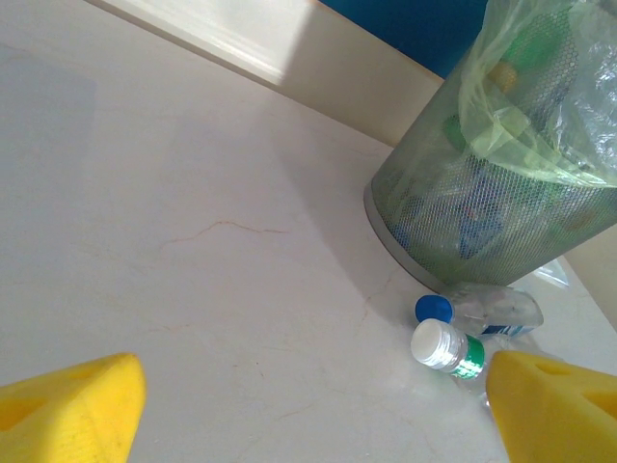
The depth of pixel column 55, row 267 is 9.3 in.
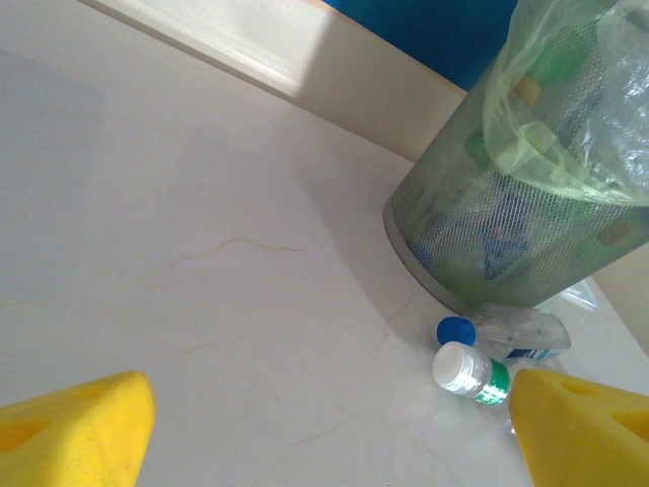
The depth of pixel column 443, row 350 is 13.3 in.
